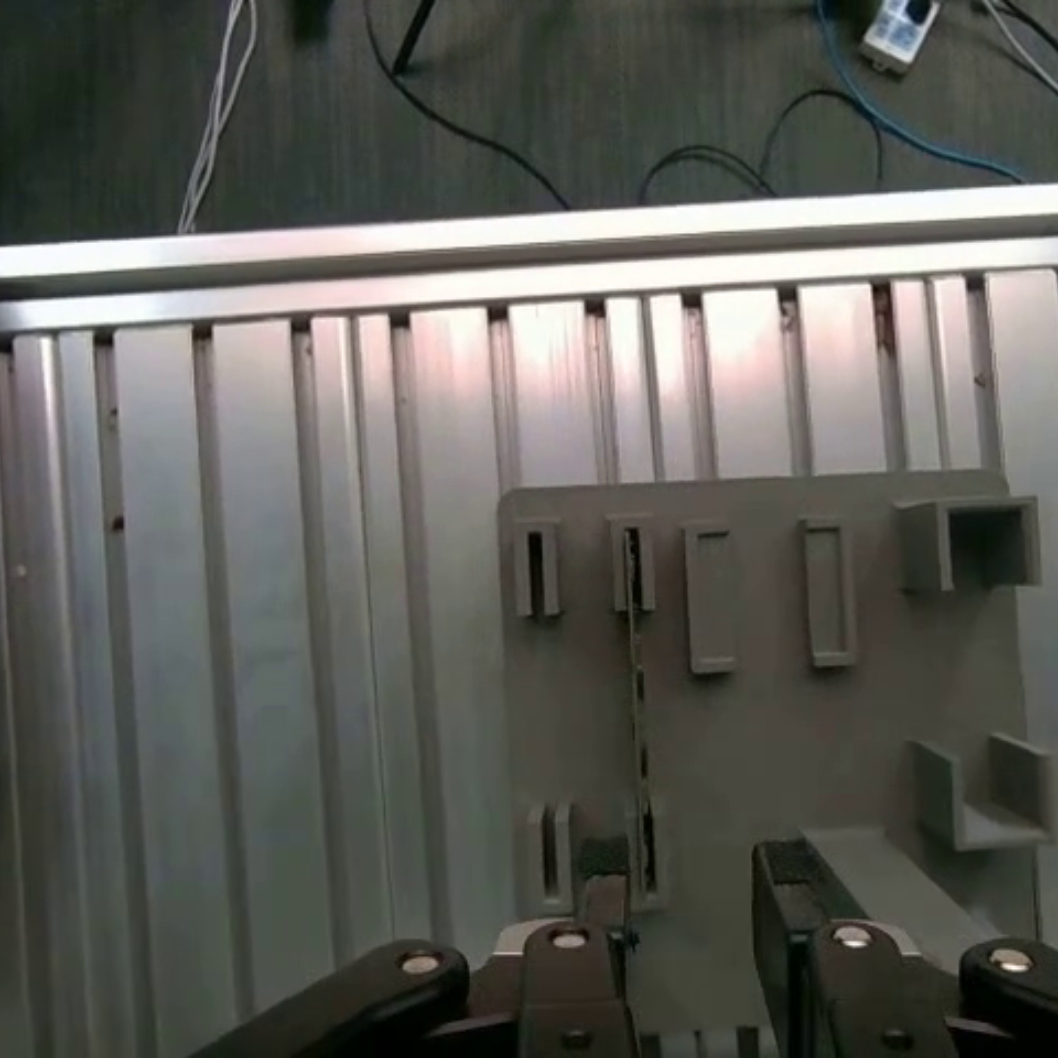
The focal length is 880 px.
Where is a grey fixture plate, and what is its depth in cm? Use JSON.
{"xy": [829, 666], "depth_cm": 34.7}
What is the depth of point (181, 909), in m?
0.343
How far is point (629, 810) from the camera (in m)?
0.339
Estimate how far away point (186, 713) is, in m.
0.345
